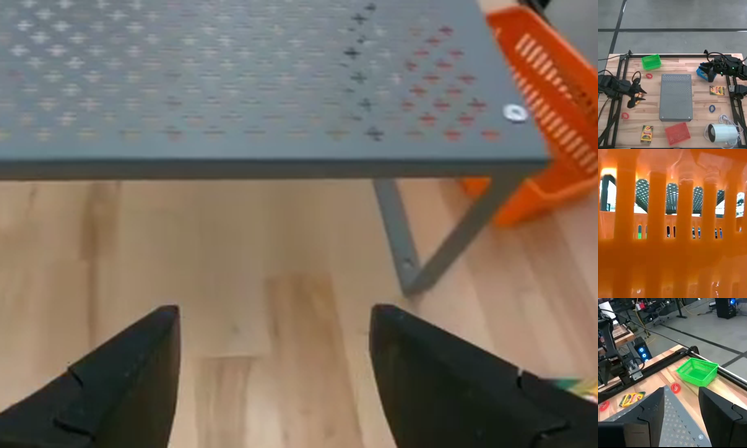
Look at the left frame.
> How far back from the lens is pixel [250, 34]?
230 mm
> Compute the depth of the grey perforated stand near [112, 47] in camera coordinates.
212 mm
> How far does the orange-red basket near [560, 90] lie from the point of view of this shot?
398 mm
> Say how far the grey perforated stand near [112, 47] is from the orange-red basket near [560, 90].
320 mm
